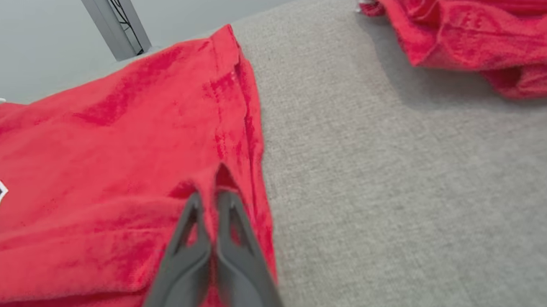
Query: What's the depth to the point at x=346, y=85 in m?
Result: 0.207
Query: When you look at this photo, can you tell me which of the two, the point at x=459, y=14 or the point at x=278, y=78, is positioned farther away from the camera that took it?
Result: point at x=278, y=78
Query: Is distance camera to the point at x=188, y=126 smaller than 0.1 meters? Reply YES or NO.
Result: NO
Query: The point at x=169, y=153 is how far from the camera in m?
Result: 0.185
